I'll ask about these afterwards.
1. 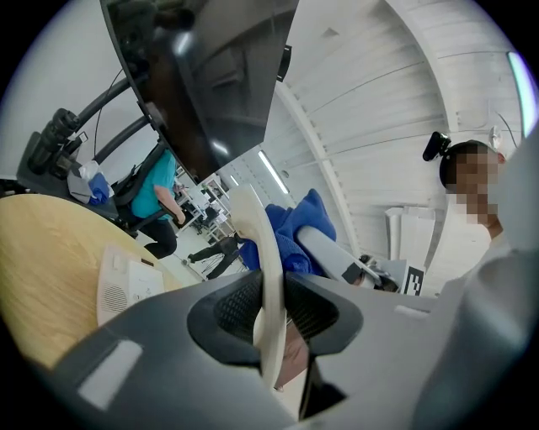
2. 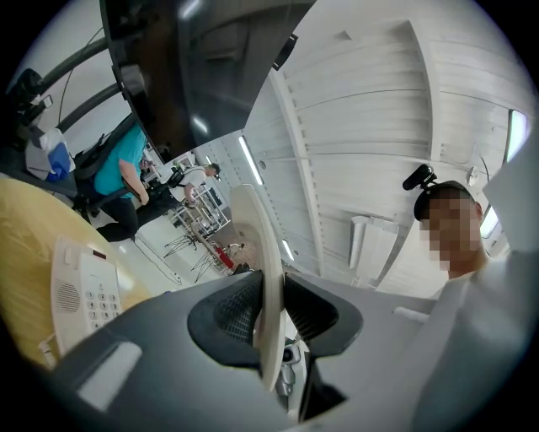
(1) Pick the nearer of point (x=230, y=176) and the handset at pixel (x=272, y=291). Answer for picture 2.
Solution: handset at pixel (x=272, y=291)
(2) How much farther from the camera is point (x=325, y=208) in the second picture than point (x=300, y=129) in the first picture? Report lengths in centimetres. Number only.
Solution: 71.2
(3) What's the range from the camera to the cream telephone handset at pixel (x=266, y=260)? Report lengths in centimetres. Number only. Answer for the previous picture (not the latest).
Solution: 10.6
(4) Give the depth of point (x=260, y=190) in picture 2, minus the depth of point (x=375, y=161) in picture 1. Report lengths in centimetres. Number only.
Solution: 240.2
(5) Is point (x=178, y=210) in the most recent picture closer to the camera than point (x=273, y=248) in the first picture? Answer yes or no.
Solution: No
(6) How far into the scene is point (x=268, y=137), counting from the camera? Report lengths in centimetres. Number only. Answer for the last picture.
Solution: 246.5
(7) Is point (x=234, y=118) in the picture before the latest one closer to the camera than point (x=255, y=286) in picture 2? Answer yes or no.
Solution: No
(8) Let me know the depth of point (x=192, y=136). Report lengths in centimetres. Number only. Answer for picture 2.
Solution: 66.0
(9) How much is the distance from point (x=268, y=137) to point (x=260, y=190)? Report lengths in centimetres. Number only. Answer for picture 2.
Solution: 169.4
